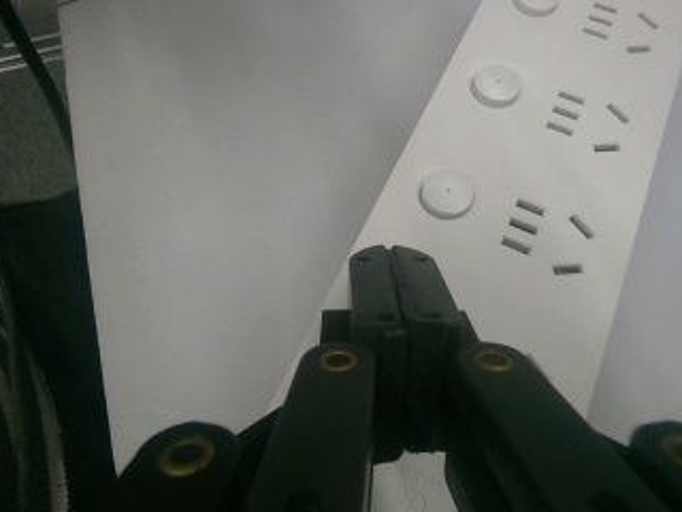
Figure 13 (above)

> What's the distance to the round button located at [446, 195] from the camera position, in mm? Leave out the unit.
128
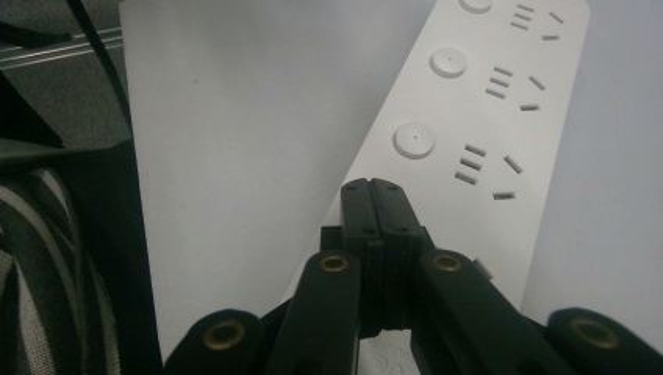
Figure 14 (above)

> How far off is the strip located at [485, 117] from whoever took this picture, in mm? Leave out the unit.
133
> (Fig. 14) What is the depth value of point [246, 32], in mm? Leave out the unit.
191
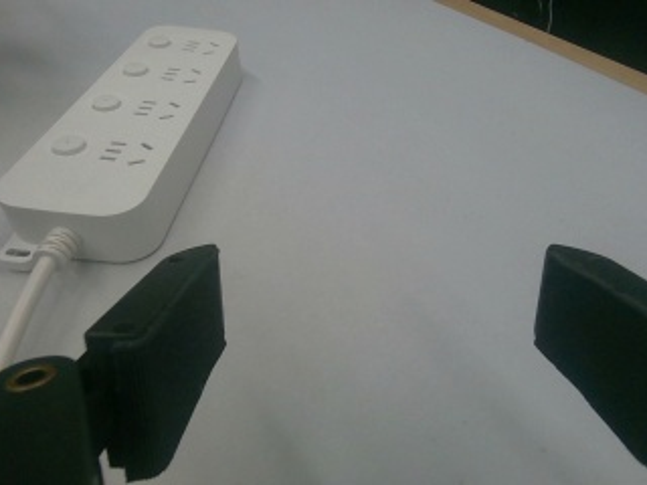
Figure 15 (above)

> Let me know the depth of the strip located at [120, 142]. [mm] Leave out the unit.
227
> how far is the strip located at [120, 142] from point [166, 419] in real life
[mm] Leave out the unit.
193
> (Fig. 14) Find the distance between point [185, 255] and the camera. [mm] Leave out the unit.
139
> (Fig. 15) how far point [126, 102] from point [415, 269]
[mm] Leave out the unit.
189
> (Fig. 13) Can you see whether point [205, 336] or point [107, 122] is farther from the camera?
point [107, 122]
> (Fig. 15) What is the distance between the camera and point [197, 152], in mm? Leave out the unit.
258
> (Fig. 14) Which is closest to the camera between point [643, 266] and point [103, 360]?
point [643, 266]
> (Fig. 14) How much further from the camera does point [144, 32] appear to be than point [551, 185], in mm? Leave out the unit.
31
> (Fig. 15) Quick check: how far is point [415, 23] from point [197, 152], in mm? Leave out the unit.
325
